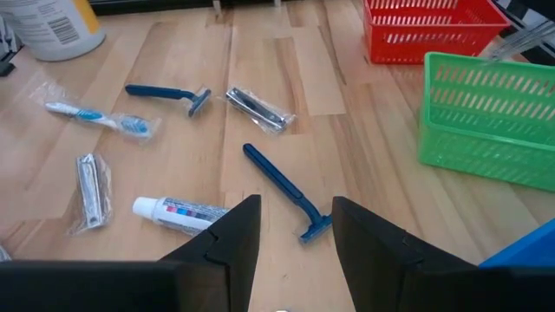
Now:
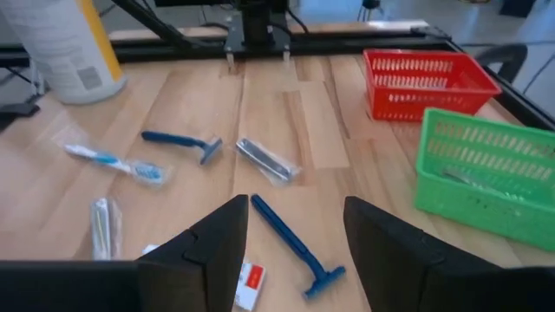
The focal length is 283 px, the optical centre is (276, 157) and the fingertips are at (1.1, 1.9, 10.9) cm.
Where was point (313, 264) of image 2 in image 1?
[309, 209]
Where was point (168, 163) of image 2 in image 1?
[155, 116]
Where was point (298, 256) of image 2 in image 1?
[293, 201]
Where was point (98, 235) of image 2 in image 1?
[86, 190]
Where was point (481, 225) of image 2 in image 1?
[486, 173]
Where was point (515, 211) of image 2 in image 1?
[519, 155]
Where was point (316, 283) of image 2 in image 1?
[312, 227]
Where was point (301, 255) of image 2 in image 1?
[296, 200]
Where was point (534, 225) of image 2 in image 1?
[539, 167]
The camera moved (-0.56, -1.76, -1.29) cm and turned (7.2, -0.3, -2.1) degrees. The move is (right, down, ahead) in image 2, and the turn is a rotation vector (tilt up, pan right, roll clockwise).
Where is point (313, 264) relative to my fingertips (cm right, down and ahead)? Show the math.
Same point in image 1: (309, 209)
Lens distortion: small
Corrected for the turn = (309, 209) rotated by (-7.2, 0.3, 2.1) degrees = (309, 248)
Disparity in y = 248 - 264 = -16 px
Pixels from centre = 248 - 157 = 91 px
Depth = (focal length * move down - pixels from centre * move ahead) / disparity = (283 * (-1.76) - 91 * (-1.29)) / (-16) = (-498.08 - (-117.39)) / (-16) = -380.69 / (-16) = 23.8 cm
Right of the camera = (x - centre x) * depth / focal length = (313 - 276) * 23.8 / 283 = 3.1 cm
Down from the camera = (y - centre y) * depth / focal length = (264 - 157) * 23.8 / 283 = 9.0 cm
From the fingertips = (right, down, depth) - fingertips = (3.1, 9.0, 23.8) - (1.1, 1.9, 10.9) = (2.0, 7.1, 12.9) cm
Would closing now pinch that exact spot? no
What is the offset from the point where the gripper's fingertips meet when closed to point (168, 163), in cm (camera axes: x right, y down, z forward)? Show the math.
Same point in image 1: (155, 116)
Lens distortion: small
Corrected for the turn = (155, 116) rotated by (-7.2, 0.3, 2.1) degrees = (159, 148)
Disparity in y = 148 - 163 = -15 px
Pixels from centre = 148 - 157 = -9 px
Depth = (focal length * move down - pixels from centre * move ahead) / disparity = (283 * (-1.76) - (-9) * (-1.29)) / (-15) = (-498.08 - 11.61) / (-15) = -509.69 / (-15) = 34.0 cm
Right of the camera = (x - centre x) * depth / focal length = (168 - 276) * 34.0 / 283 = -13.0 cm
Down from the camera = (y - centre y) * depth / focal length = (163 - 157) * 34.0 / 283 = 0.7 cm
From the fingertips = (right, down, depth) - fingertips = (-13.0, 0.7, 34.0) - (1.1, 1.9, 10.9) = (-14.1, -1.2, 23.1) cm
Would closing now pinch that exact spot? no
